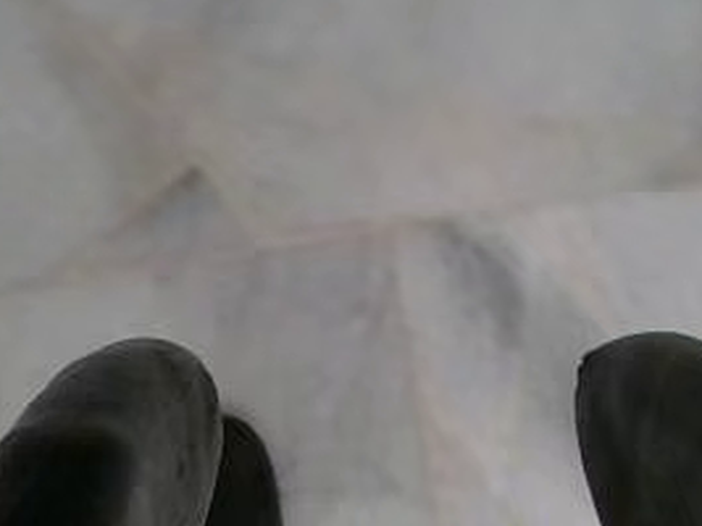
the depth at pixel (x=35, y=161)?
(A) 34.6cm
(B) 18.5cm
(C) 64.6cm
C
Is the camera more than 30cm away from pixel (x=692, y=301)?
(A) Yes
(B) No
A
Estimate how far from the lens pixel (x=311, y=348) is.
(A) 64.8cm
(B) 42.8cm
A
